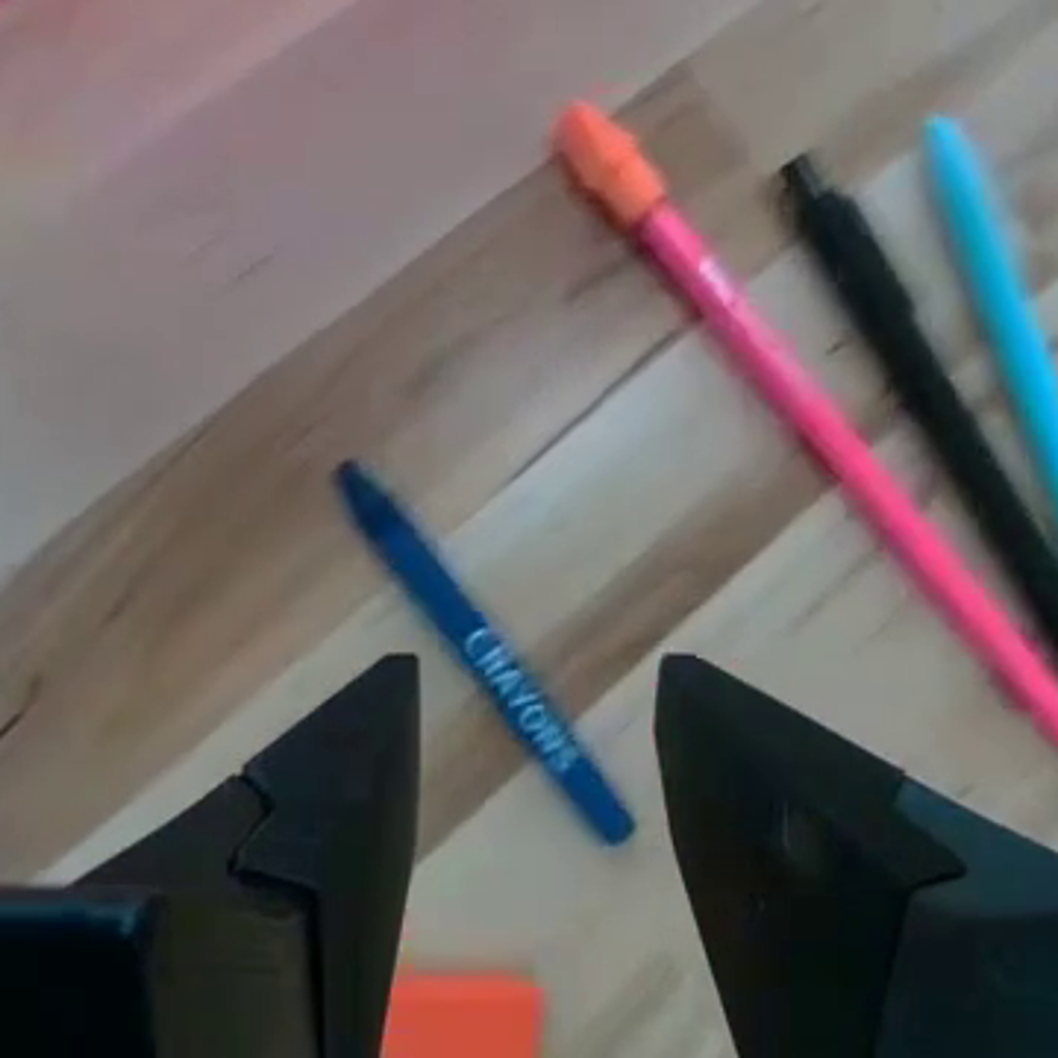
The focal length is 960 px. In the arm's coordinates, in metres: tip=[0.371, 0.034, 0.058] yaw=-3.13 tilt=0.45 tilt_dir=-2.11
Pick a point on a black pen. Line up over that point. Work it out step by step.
Black pen: at (953, 412)
Going straight down, the gripper lands at: (429, 652)
Gap right in the picture ≈ 0.112 m
Gap up in the picture ≈ 0.049 m
Picture right, in the arm's axes = (cos(yaw), sin(yaw)) = (cos(-3.13), sin(-3.13)) = (-1.000, -0.012)
Picture up, in the arm's axes = (-sin(yaw), cos(yaw)) = (0.012, -1.000)
Move = gap right * picture right + gap up * picture up = 0.112 * (-1.000, -0.012) + 0.049 * (0.012, -1.000) = (-0.111, -0.050) m
New position = tip + move = (0.371, 0.034) + (-0.111, -0.050) = (0.260, -0.016) m
Distance to move = sqrt((-0.111)^2 + (-0.050)^2) = 0.122 m
Lined up before moving (within 0.02 m)? 0.122 >= 0.02, so no
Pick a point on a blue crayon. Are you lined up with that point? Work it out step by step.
Blue crayon: at (480, 650)
Going straight down, the gripper lands at: (429, 652)
Gap right in the picture ≈ 0.009 m
Gap up in the picture ≈ 0.000 m
Picture right, in the arm's axes = (cos(yaw), sin(yaw)) = (cos(-3.13), sin(-3.13)) = (-1.000, -0.012)
Picture up, in the arm's axes = (-sin(yaw), cos(yaw)) = (0.012, -1.000)
Move = gap right * picture right + gap up * picture up = 0.009 * (-1.000, -0.012) + 0.000 * (0.012, -1.000) = (-0.009, 0.000) m
New position = tip + move = (0.371, 0.034) + (-0.009, 0.000) = (0.362, 0.034) m
Distance to move = sqrt((-0.009)^2 + 0.000^2) = 0.009 m
Lined up (within 0.02 m)? 0.009 < 0.02, so yes
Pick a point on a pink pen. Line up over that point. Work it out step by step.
Pink pen: at (830, 412)
Going straight down, the gripper lands at: (429, 652)
Gap right in the picture ≈ 0.082 m
Gap up in the picture ≈ 0.047 m
Picture right, in the arm's axes = (cos(yaw), sin(yaw)) = (cos(-3.13), sin(-3.13)) = (-1.000, -0.012)
Picture up, in the arm's axes = (-sin(yaw), cos(yaw)) = (0.012, -1.000)
Move = gap right * picture right + gap up * picture up = 0.082 * (-1.000, -0.012) + 0.047 * (0.012, -1.000) = (-0.081, -0.048) m
New position = tip + move = (0.371, 0.034) + (-0.081, -0.048) = (0.290, -0.014) m
Distance to move = sqrt((-0.081)^2 + (-0.048)^2) = 0.094 m
Lined up before moving (within 0.02 m)? 0.094 >= 0.02, so no
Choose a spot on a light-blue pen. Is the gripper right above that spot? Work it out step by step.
Light-blue pen: at (1044, 412)
Going straight down, the gripper lands at: (429, 652)
Gap right in the picture ≈ 0.137 m
Gap up in the picture ≈ 0.049 m
Picture right, in the arm's axes = (cos(yaw), sin(yaw)) = (cos(-3.13), sin(-3.13)) = (-1.000, -0.012)
Picture up, in the arm's axes = (-sin(yaw), cos(yaw)) = (0.012, -1.000)
Move = gap right * picture right + gap up * picture up = 0.137 * (-1.000, -0.012) + 0.049 * (0.012, -1.000) = (-0.136, -0.051) m
New position = tip + move = (0.371, 0.034) + (-0.136, -0.051) = (0.235, -0.017) m
Distance to move = sqrt((-0.136)^2 + (-0.051)^2) = 0.145 m
Lined up (within 0.02 m)? 0.145 >= 0.02, so no
